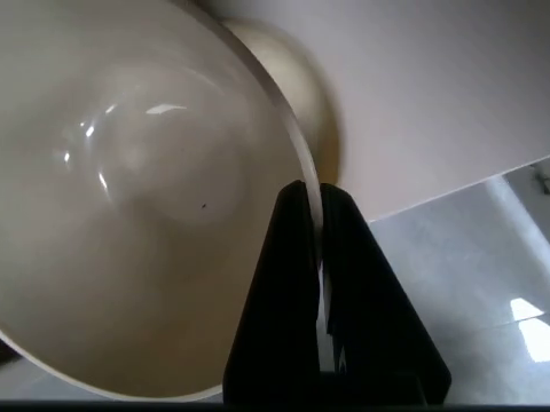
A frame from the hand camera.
Is the distance from the camera to the spot at pixel column 79, row 201 greater than the distance to the spot at pixel column 330, row 56? Write 1 for yes and 0 for no.
0
Depth of the spot at pixel column 521, row 161 from the viewer?
7.7 inches
Work out how far the spot at pixel column 165, row 104 is from the camera's viewpoint.
6.8 inches
What distance is the spot at pixel column 123, row 295 from the camera at?
6.9 inches
The spot at pixel column 52, row 165 is how far from the camera?
6.9 inches
